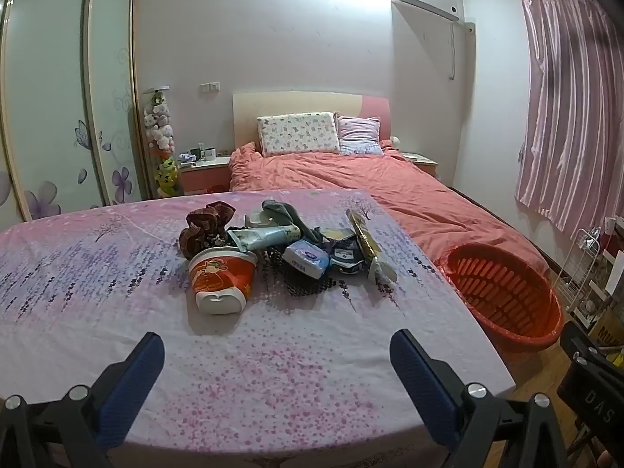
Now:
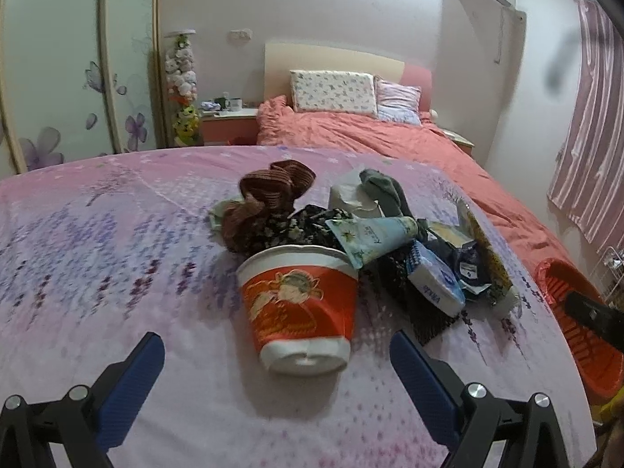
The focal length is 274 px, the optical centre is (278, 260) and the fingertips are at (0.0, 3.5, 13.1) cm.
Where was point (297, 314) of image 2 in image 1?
[213, 278]
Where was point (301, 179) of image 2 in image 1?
[225, 212]
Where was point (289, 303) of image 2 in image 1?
[209, 273]
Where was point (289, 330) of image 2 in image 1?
[209, 287]
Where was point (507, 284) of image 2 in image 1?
[372, 258]
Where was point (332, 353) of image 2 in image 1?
[230, 294]
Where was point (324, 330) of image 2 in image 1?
[227, 285]
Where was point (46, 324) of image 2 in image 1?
[75, 307]
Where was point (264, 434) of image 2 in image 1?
[197, 342]
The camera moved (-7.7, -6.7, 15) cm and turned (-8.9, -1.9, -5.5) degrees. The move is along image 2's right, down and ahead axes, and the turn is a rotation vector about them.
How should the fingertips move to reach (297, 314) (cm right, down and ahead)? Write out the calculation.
Match in image 1: (213, 278)
Lens distortion: small
Without the rotation = (213, 278) rotated by (8.9, 1.9, 5.5) degrees = (223, 230)
Parallax in y = 230 - 314 = -84 px
Pixels from centre = 230 - 260 = -30 px
Depth = (focal length * move down - pixels from centre * move ahead) / parallax = (274 * (-6.7) - (-30) * 15) / (-84) = (-1835.8 - (-450)) / (-84) = -1385.8 / (-84) = 16.5 cm
Right of the camera = (x - centre x) * depth / focal length = (297 - 278) * 16.5 / 274 = 1.1 cm
Down from the camera = (y - centre y) * depth / focal length = (314 - 260) * 16.5 / 274 = 3.3 cm
From the fingertips = (right, down, depth) - fingertips = (1.1, 3.3, 16.5) - (0.0, 3.5, 13.1) = (1.1, -0.2, 3.4) cm
Would the fingertips close on that exact spot? no
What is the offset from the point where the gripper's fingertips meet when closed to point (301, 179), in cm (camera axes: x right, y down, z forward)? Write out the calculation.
Match in image 1: (225, 212)
Lens distortion: small
Without the rotation = (225, 212) rotated by (8.9, 1.9, 5.5) degrees = (239, 162)
Parallax in x = 239 - 301 = -62 px
Pixels from centre = 239 - 278 = -39 px
Depth = (focal length * move right - pixels from centre * move ahead) / parallax = (274 * (-7.7) - (-39) * 15) / (-62) = (-2109.8 - (-585)) / (-62) = -1524.8 / (-62) = 24.6 cm
Right of the camera ≈ 2.1 cm
Down from the camera ≈ -7.5 cm
From the fingertips = (right, down, depth) - fingertips = (2.1, -7.5, 24.6) - (0.0, 3.5, 13.1) = (2.1, -11.0, 11.5) cm
Would the fingertips close on that exact spot? no
